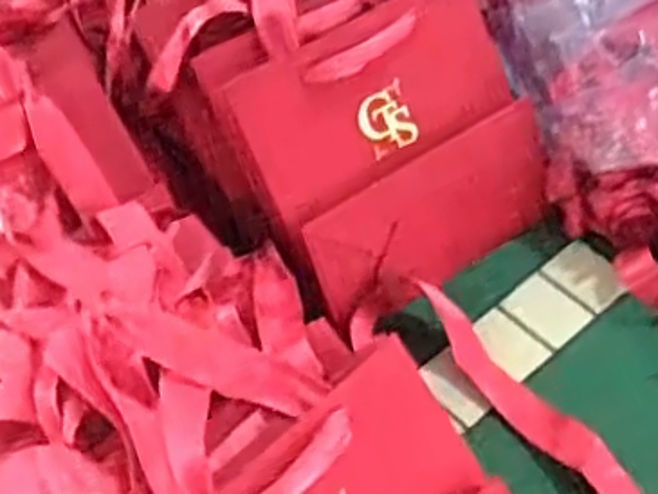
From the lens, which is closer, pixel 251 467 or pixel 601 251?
pixel 251 467

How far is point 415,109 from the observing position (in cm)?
50.5

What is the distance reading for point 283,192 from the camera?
0.493 meters

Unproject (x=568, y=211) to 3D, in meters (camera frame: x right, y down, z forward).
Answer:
(0.124, -0.018, 0.532)

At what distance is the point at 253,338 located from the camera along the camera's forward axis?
1.317 feet

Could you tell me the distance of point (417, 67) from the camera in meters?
0.501

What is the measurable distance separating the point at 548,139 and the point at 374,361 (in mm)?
200

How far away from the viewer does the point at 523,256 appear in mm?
529

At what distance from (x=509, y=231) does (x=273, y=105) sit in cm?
13.8

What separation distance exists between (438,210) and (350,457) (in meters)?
0.172

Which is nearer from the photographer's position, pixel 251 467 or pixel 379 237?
pixel 251 467

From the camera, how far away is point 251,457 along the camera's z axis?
14.50 inches

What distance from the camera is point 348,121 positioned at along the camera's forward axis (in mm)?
500

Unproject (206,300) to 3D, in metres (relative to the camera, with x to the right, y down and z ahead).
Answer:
(-0.050, 0.022, 0.412)

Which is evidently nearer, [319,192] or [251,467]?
[251,467]

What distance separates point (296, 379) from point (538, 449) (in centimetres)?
14.0

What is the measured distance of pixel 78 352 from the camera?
0.390 m

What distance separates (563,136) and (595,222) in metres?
0.047

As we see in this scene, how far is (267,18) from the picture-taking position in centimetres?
47.9

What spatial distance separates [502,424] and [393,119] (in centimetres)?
15.7

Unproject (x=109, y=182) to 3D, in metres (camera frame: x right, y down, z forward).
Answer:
(-0.107, -0.031, 0.495)
